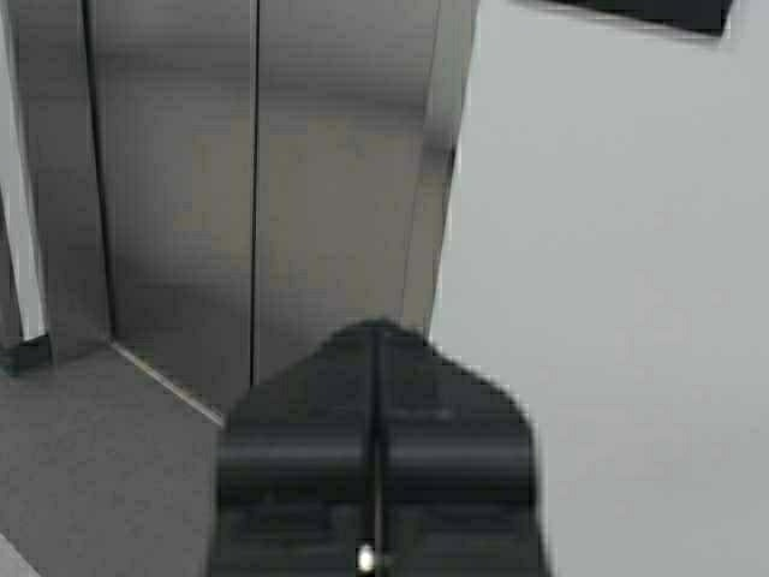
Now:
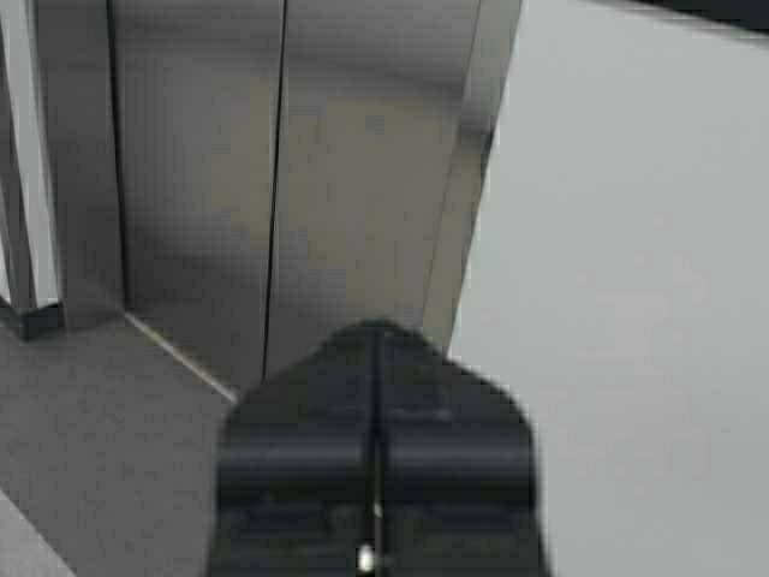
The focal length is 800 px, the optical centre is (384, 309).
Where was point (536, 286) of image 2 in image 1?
[505, 298]
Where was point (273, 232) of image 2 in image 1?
[254, 256]
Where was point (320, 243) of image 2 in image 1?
[300, 265]
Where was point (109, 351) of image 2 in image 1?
[98, 381]
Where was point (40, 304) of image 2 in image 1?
[29, 334]
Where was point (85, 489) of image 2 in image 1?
[77, 520]
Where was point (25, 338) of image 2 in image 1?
[15, 369]
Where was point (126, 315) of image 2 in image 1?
[114, 344]
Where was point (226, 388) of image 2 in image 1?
[217, 416]
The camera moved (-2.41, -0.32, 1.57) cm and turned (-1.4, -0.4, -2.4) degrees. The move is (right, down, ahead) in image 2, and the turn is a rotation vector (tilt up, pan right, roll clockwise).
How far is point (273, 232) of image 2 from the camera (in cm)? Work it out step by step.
Same point in image 1: (254, 256)
Lens distortion: small
Corrected for the turn = (254, 256) rotated by (1.4, 0.4, 2.4) degrees = (262, 231)
Disparity in x = 262 − 273 = -11 px
Pixels from centre = 262 − 384 = -122 px
Depth = (focal length × move right − pixels from centre × move ahead) ÷ disparity = (800 × (-2.41) − (-122) × 1.57) ÷ (-11) = (-1928 − (-191.54)) ÷ (-11) = -1736.46 ÷ (-11) = 157.9 cm
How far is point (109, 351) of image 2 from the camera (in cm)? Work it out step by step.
Same point in image 1: (98, 381)
Lens distortion: small
Corrected for the turn = (98, 381) rotated by (1.4, 0.4, 2.4) degrees = (102, 349)
Disparity in x = 102 − 109 = -7 px, too small to triangulate
Depth ≈ 191.2 cm
